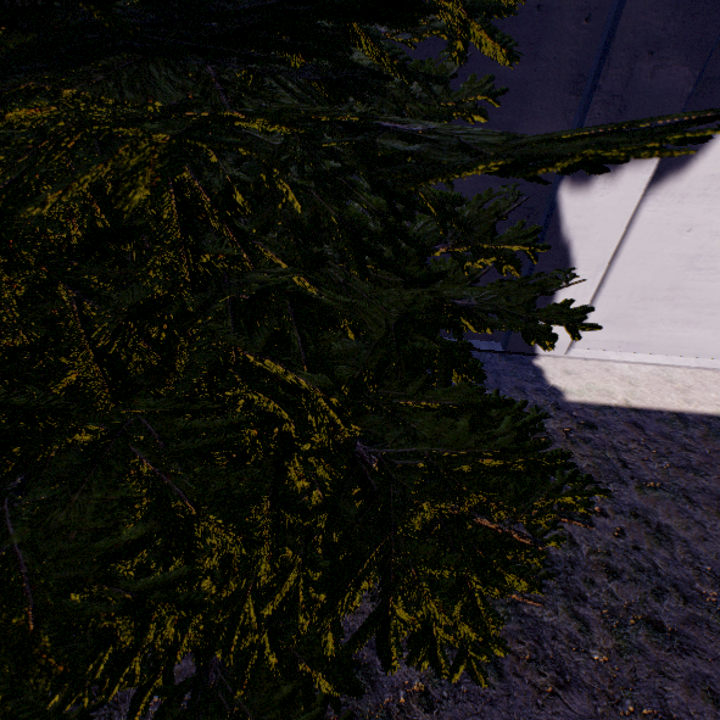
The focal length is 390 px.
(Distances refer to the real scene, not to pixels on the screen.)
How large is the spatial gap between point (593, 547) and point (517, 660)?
1478 mm

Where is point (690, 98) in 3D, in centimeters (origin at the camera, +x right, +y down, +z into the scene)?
(333, -265, 412)

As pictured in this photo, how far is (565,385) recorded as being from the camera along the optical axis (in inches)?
234

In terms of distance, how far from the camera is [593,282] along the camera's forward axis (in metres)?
5.48

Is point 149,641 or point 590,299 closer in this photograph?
point 149,641

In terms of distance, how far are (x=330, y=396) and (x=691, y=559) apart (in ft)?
15.1

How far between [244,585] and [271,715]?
0.76 m

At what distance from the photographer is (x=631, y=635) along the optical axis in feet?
11.6

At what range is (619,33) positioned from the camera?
383cm

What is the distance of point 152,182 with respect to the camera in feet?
2.19

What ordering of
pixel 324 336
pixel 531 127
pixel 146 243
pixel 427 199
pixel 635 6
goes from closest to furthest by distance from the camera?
pixel 146 243
pixel 324 336
pixel 427 199
pixel 635 6
pixel 531 127

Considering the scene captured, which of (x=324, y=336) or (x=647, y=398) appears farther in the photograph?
(x=647, y=398)

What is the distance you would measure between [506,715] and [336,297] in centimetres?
359

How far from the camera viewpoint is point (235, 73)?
4.20ft

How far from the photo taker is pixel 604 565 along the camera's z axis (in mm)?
3991

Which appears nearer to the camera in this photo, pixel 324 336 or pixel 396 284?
pixel 324 336

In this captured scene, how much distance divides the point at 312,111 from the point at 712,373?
7523 millimetres

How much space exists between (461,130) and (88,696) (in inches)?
154

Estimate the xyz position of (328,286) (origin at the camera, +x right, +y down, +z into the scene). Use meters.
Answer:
(-0.20, -0.44, 2.37)

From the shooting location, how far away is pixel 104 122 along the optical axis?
89 cm

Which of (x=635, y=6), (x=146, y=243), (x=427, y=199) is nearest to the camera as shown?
(x=146, y=243)

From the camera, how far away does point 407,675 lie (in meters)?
3.28

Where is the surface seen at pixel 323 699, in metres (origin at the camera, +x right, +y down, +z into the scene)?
(-0.28, 2.53, 2.81)
